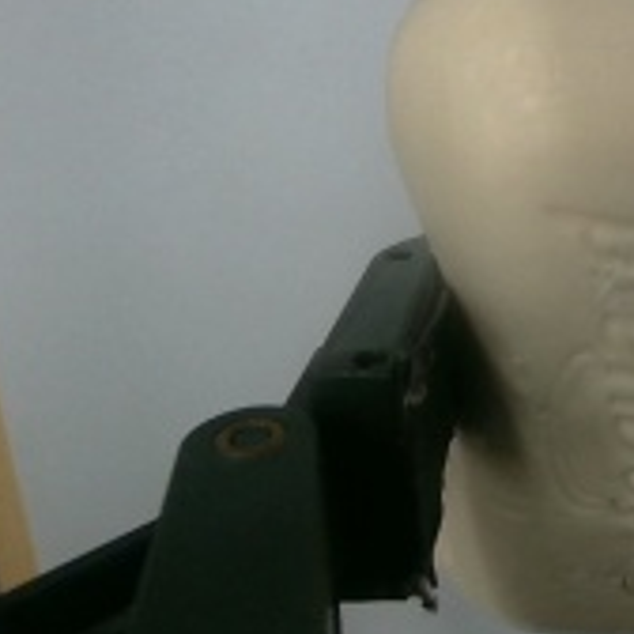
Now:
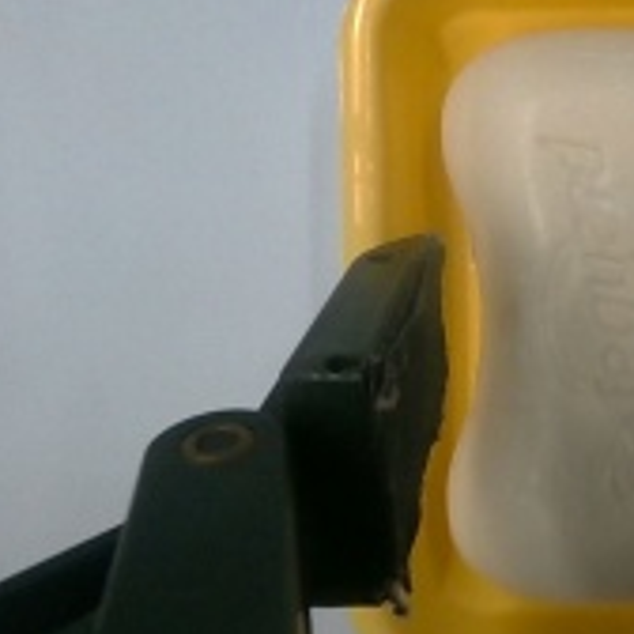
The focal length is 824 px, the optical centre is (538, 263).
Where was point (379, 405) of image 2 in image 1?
on the gripper
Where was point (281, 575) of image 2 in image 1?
on the gripper
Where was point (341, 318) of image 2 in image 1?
on the gripper
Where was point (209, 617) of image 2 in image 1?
on the gripper
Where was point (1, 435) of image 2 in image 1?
out of view
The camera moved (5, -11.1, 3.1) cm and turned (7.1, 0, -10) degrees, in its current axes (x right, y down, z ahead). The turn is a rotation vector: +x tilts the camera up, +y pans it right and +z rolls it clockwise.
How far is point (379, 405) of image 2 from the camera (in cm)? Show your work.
Match in image 1: it moves with the camera, so can't triangulate
Estimated depth ≈ 7.5 cm
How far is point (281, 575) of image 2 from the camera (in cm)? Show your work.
Match in image 1: it moves with the camera, so can't triangulate
Estimated depth ≈ 5.5 cm
